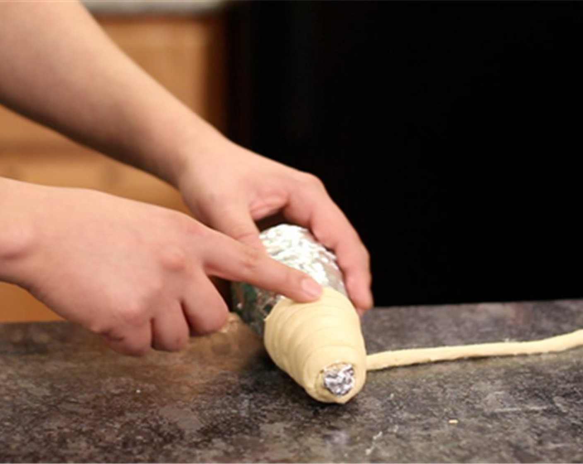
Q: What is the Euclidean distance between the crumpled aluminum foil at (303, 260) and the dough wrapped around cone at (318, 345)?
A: 10.3 centimeters
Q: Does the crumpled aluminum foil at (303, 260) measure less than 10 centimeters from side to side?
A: yes
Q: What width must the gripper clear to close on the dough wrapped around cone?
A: 5.9 centimeters
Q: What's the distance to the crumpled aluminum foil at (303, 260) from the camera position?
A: 100.7 centimeters
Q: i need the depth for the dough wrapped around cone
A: 91.9 centimeters
